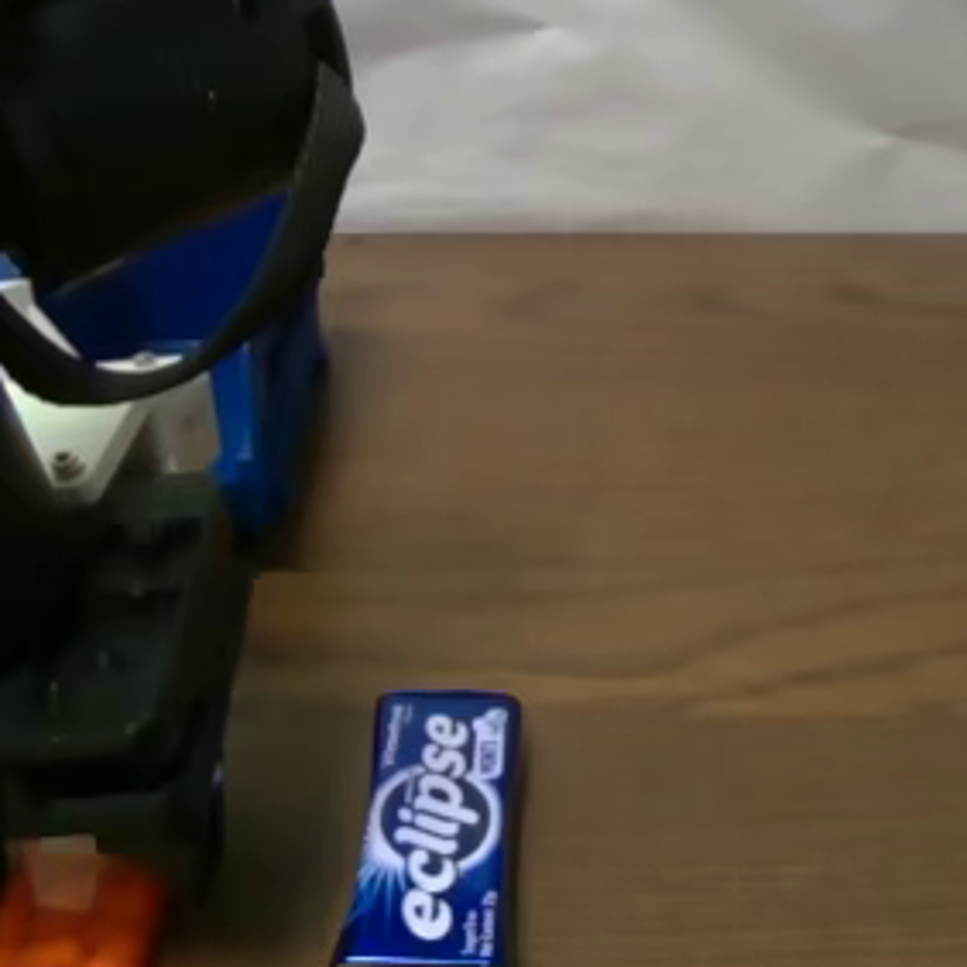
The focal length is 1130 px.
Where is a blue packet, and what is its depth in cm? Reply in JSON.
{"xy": [423, 941], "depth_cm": 23.8}
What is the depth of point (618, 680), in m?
0.34
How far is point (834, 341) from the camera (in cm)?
51.6
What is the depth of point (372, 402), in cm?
47.0
